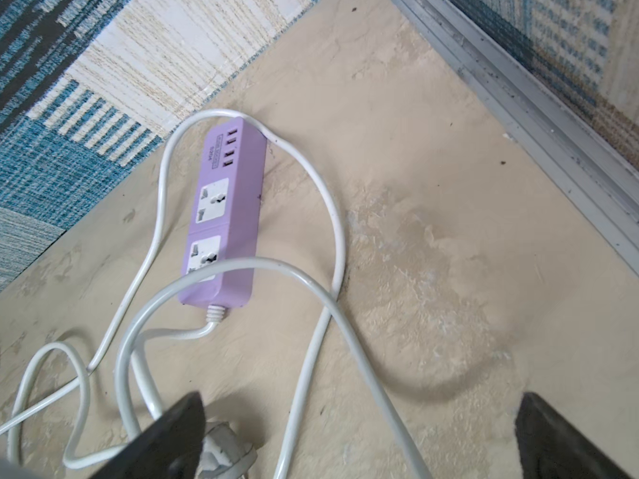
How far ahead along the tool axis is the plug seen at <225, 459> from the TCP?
Roughly 54 mm

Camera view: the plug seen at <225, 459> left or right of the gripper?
Left

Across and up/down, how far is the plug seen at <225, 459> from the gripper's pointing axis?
84 mm to the left; 114 mm down

